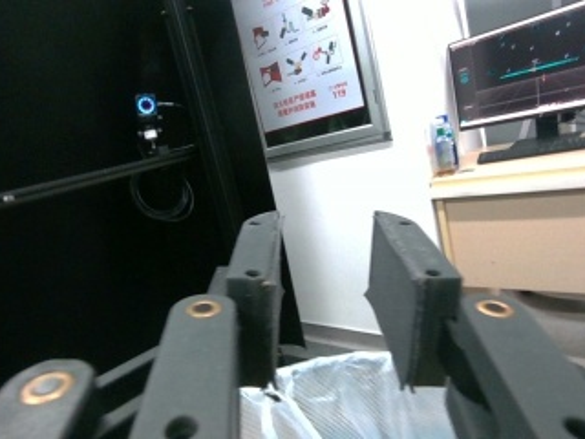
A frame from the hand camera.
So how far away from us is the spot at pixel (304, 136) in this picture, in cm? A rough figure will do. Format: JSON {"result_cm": 162}
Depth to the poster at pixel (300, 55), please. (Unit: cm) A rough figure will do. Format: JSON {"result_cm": 150}
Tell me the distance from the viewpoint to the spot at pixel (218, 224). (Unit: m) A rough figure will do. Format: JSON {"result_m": 1.67}
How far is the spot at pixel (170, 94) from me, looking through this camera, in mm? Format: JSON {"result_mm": 1548}
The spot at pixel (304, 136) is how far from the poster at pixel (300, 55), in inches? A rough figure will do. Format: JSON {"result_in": 12}
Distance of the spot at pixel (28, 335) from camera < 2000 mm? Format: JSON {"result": true}
